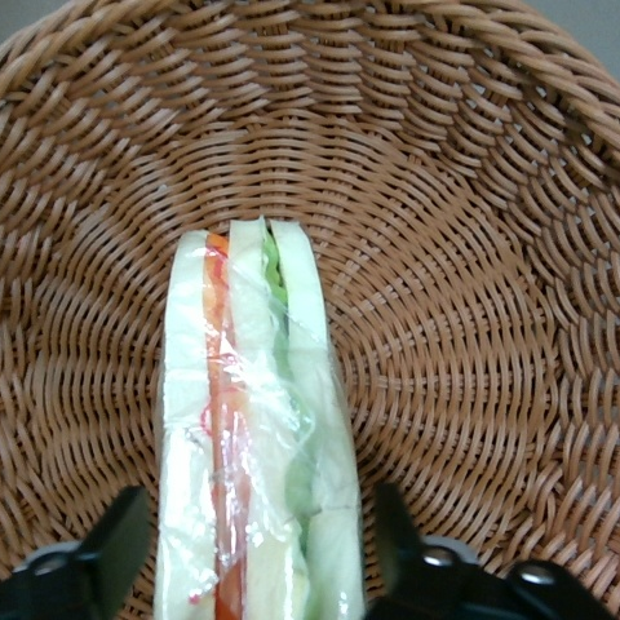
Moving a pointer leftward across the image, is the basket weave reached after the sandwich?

no

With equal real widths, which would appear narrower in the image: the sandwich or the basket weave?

the basket weave

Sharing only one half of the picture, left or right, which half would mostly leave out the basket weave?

left

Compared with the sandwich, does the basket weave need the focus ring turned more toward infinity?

yes

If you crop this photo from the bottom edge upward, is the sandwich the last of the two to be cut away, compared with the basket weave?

no

